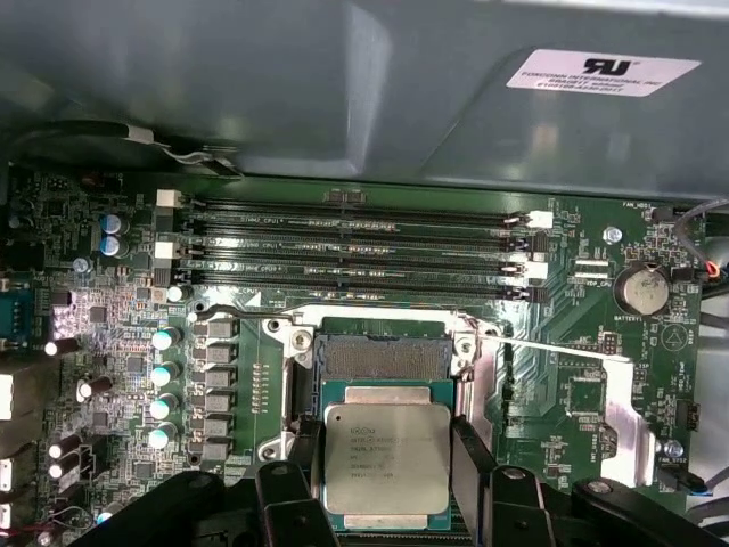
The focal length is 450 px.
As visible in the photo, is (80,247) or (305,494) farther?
(80,247)

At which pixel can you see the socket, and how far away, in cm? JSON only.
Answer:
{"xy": [383, 359], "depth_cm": 19.4}

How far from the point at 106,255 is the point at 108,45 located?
122 millimetres

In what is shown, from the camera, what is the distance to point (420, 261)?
7.70 inches

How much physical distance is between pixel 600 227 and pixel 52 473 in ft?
0.838

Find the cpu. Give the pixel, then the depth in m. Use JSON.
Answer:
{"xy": [385, 460], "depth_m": 0.152}

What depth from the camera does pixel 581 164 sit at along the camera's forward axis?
15.5 centimetres

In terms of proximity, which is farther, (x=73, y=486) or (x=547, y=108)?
(x=73, y=486)

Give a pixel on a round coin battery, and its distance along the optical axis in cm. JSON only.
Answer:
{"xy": [640, 290], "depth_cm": 19.6}

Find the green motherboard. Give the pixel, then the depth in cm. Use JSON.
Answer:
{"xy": [547, 386], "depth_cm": 20.2}

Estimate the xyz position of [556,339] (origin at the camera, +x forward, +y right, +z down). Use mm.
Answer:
(201, 87, 25)

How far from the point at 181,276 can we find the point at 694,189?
212 millimetres

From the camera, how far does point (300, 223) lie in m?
0.194

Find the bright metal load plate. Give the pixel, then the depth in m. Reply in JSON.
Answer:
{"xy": [621, 415], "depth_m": 0.148}

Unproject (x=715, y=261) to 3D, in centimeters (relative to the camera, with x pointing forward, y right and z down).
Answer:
(21.8, 17.3, -1.0)

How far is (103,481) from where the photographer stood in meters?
0.196

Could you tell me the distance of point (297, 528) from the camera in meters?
0.081

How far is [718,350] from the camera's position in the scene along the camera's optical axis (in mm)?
220

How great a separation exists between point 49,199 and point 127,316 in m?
0.060

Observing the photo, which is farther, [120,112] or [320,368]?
[320,368]

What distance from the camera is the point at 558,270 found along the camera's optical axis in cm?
20.0

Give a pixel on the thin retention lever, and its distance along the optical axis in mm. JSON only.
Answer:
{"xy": [558, 348], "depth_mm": 197}

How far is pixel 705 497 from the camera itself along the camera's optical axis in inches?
8.02
